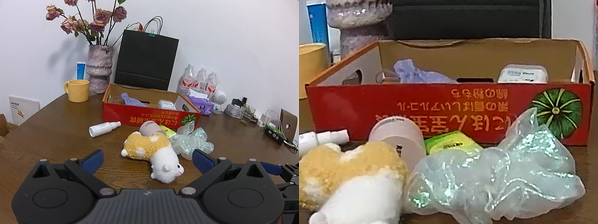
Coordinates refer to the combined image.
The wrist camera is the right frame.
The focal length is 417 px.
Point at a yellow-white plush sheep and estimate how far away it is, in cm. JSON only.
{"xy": [356, 197], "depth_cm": 28.1}
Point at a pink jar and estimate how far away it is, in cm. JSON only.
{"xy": [398, 136], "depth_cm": 35.7}
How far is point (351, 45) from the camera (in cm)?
74.4
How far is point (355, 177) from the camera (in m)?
0.300
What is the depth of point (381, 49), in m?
0.665
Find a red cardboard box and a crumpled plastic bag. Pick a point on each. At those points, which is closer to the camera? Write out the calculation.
Red cardboard box: at (451, 111), depth ≈ 44.9 cm
Crumpled plastic bag: at (495, 181), depth ≈ 30.3 cm
Depths: 30.3 < 44.9
Closer: crumpled plastic bag
